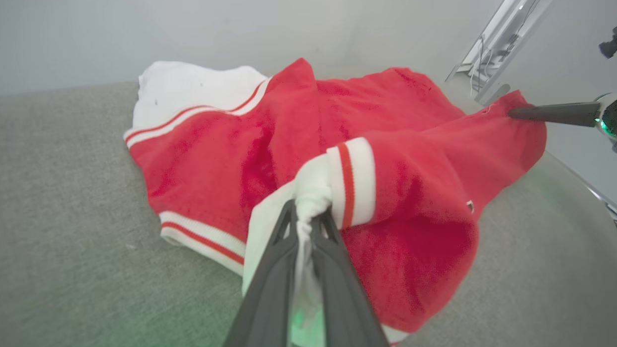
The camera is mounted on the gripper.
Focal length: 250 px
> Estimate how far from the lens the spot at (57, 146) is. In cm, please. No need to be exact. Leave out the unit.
17
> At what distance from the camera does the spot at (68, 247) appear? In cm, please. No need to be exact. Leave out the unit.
12
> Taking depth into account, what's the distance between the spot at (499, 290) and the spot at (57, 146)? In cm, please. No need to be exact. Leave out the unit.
33
